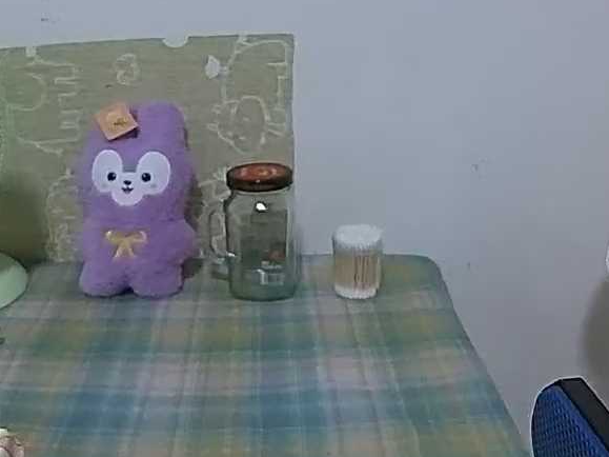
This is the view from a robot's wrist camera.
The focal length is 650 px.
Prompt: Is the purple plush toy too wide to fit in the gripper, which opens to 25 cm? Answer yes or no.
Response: No

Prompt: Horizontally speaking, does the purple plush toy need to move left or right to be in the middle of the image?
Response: right

